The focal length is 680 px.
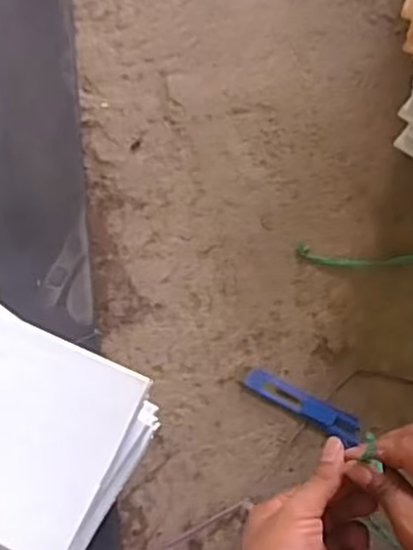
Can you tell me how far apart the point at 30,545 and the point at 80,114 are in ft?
1.515

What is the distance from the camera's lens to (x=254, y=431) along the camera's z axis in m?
0.670

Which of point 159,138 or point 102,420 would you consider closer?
point 102,420

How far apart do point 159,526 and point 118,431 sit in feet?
0.572

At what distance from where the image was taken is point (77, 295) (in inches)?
28.33

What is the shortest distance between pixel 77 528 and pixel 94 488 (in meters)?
0.031

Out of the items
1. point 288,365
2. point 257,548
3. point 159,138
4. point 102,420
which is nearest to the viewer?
point 257,548

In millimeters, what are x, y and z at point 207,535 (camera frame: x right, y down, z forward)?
(2, 247, 645)

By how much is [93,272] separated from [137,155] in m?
0.140

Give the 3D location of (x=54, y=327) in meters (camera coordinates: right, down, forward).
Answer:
(-0.151, 0.054, 0.710)

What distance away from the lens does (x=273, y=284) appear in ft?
2.335

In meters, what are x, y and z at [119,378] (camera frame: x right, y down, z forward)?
(-0.066, 0.081, 0.539)

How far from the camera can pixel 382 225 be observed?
0.708 metres

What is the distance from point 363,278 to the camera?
0.701 m

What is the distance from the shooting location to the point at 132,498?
26.30 inches

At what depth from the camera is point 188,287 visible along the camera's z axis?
0.722 metres

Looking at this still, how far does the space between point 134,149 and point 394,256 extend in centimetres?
31.0

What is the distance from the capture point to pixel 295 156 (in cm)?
74.5

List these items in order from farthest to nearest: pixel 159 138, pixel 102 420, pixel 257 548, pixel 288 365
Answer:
pixel 159 138, pixel 288 365, pixel 102 420, pixel 257 548

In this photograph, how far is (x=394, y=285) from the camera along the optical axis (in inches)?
27.32

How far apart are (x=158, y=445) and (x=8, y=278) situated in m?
0.230

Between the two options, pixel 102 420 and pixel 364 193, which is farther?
pixel 364 193

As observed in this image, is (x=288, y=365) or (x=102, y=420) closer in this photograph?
(x=102, y=420)
